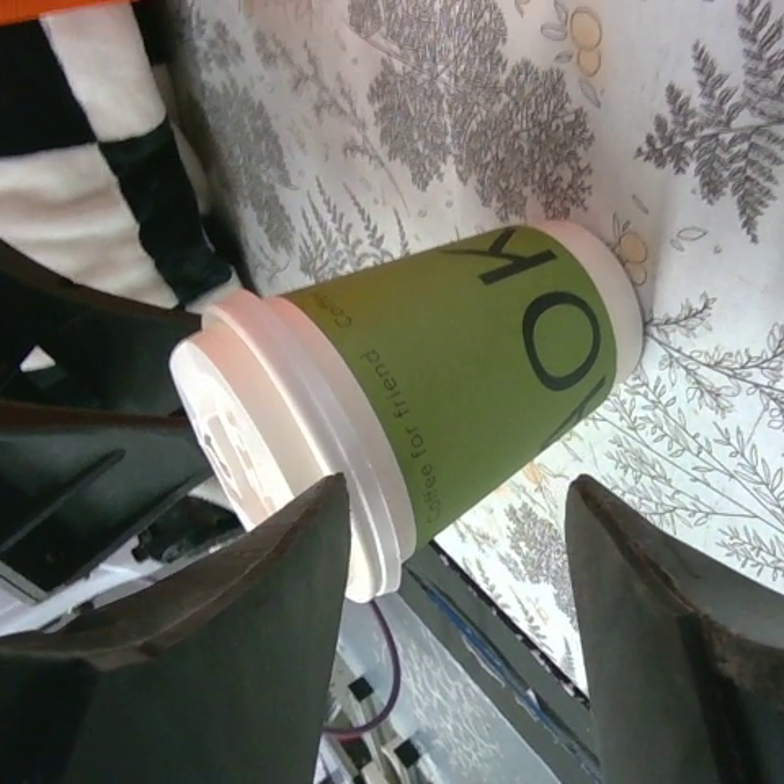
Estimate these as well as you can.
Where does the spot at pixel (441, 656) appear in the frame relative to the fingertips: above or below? below
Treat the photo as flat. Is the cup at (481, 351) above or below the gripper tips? above
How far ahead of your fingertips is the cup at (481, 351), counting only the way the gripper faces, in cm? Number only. 4.1
